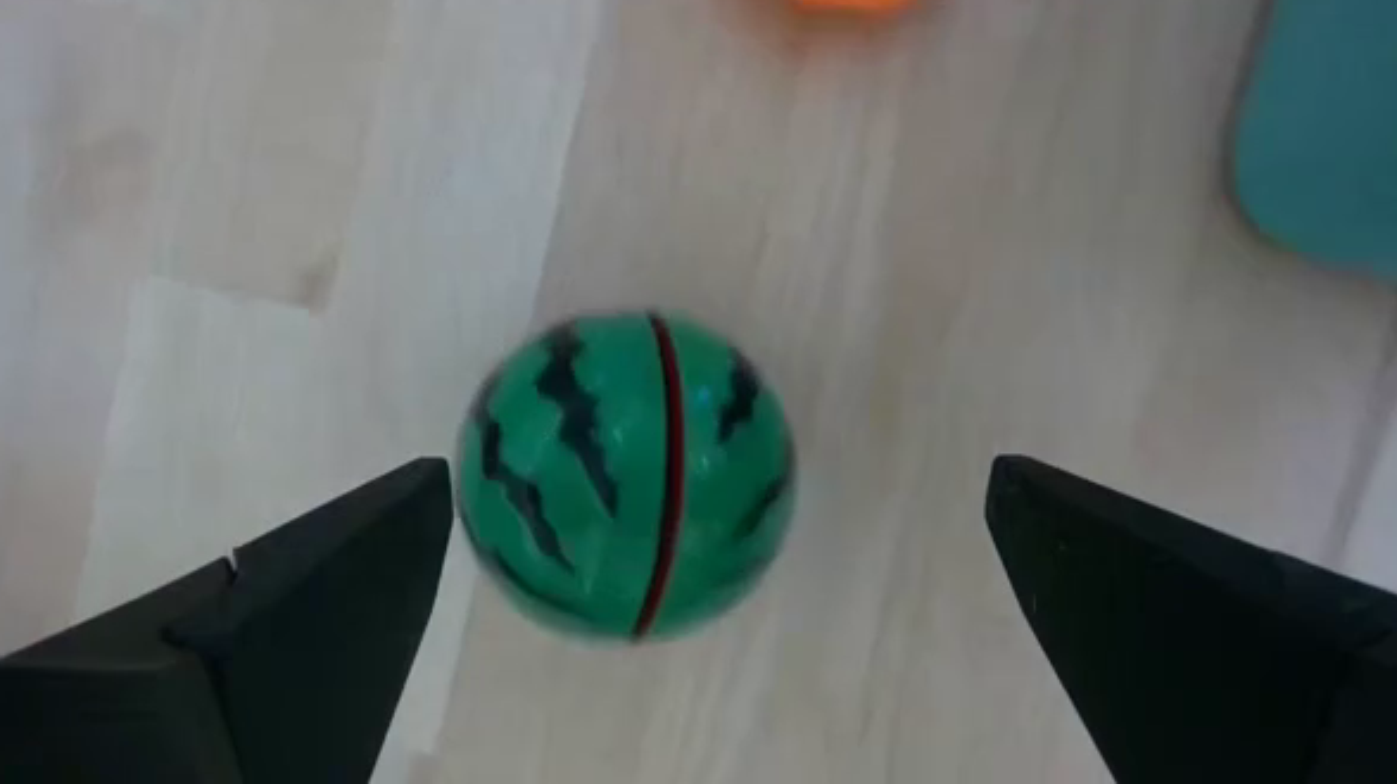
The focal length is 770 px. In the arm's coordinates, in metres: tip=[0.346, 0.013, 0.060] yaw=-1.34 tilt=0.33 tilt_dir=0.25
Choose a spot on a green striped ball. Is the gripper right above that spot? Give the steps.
Green striped ball: at (633, 476)
Where the gripper would land: (722, 484)
Error right in the image ≈ -0.014 m
Error up in the image ≈ 0.002 m
Image right, in the arm's axes = (cos(yaw), sin(yaw)) = (cos(-1.34), sin(-1.34)) = (0.229, -0.973)
Image up, in the arm's axes = (-sin(yaw), cos(yaw)) = (0.973, 0.229)
Move = error right × image right + error up × image up = -0.014 × (0.229, -0.973) + 0.002 × (0.973, 0.229) = (-0.001, 0.014) m
Target = tip + move = (0.346, 0.013) + (-0.001, 0.014) = (0.345, 0.027) m
Length of the move = √((-0.001)² + 0.014²) = 0.014 m
Lined up (within 0.02 m)? 0.014 < 0.02, so yes
